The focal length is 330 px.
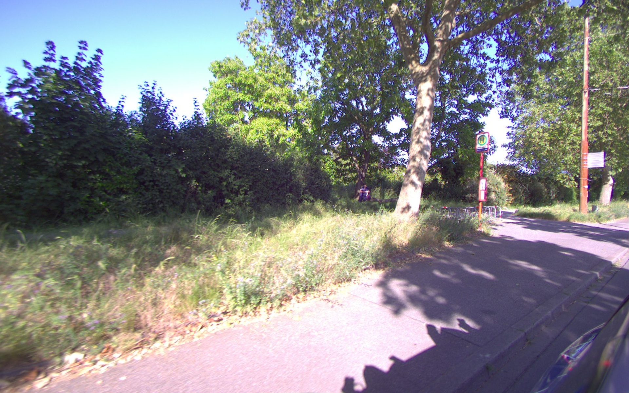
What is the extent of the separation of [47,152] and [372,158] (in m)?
20.4

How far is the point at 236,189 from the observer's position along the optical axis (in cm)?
1073

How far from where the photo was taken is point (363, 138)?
22.6 meters

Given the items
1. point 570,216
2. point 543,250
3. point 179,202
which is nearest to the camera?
point 543,250

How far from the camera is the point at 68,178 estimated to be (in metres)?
7.96

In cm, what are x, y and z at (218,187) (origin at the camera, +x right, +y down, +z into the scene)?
(-296, -16, 1047)

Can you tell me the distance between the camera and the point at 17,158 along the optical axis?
295 inches

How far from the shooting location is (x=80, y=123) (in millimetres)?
7855

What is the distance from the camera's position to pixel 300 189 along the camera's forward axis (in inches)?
496

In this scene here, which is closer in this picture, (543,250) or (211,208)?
(543,250)

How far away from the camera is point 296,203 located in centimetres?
1242

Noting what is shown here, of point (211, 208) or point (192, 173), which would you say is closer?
point (192, 173)

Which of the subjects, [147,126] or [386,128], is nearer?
[147,126]

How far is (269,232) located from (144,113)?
5887 mm

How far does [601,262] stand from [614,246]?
3.20 metres

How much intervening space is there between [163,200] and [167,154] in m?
1.67

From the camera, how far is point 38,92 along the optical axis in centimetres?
781

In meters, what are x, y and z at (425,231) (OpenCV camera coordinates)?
(2.42, 0.78, 6.86)

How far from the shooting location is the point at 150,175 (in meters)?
8.98

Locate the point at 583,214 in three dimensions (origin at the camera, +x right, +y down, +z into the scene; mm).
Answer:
(14196, 1070, 16867)

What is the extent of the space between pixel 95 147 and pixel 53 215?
194 cm

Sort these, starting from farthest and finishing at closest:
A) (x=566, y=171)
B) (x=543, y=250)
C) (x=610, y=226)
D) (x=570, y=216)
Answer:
(x=566, y=171), (x=570, y=216), (x=610, y=226), (x=543, y=250)

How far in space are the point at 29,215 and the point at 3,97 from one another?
2782mm
